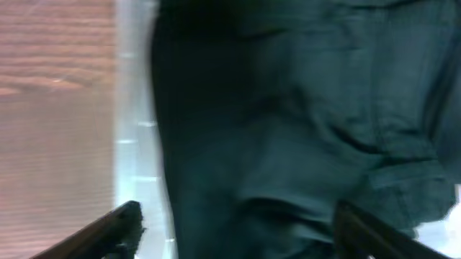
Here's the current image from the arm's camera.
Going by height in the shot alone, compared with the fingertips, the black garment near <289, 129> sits higher.
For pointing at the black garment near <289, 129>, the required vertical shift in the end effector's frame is down.
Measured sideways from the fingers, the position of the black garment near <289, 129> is 66 mm to the right.
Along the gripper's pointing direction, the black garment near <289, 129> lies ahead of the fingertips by 170 mm.
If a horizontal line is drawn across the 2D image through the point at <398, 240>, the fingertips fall above it.
